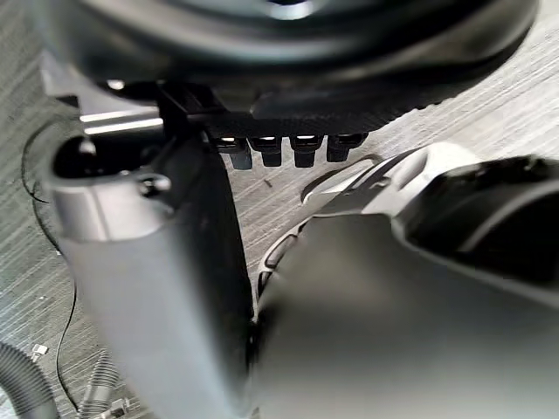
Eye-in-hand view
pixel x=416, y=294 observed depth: 6 cm
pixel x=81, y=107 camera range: 5 cm
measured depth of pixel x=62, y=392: 87 cm
